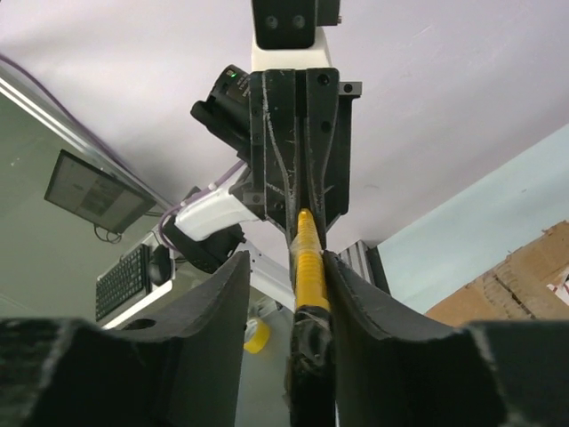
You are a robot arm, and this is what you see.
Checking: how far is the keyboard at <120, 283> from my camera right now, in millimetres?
Close to 933 mm.
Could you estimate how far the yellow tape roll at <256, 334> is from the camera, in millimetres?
Roughly 961 mm.
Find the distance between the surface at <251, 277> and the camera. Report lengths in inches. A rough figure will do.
Estimated at 23 in.
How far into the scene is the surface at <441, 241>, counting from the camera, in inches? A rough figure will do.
Its depth is about 30 in.
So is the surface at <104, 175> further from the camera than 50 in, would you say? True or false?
False.
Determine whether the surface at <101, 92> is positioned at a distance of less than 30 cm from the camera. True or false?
False.
